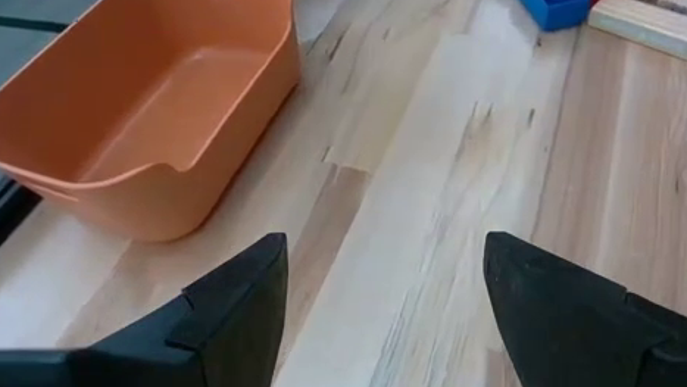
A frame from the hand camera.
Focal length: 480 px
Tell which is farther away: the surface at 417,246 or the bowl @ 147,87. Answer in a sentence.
Between the surface at 417,246 and the bowl @ 147,87, the greater distance from the camera belongs to the bowl @ 147,87.
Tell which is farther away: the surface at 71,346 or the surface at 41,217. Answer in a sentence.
Between the surface at 71,346 and the surface at 41,217, the greater distance from the camera belongs to the surface at 41,217.
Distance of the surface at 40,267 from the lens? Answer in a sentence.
The distance between the lens and the surface at 40,267 is 12.0 inches.
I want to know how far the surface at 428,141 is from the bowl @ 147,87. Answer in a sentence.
Between the surface at 428,141 and the bowl @ 147,87, the distance is 9.2 inches.
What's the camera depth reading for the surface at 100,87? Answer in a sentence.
The surface at 100,87 has a depth from the camera of 13.8 inches.
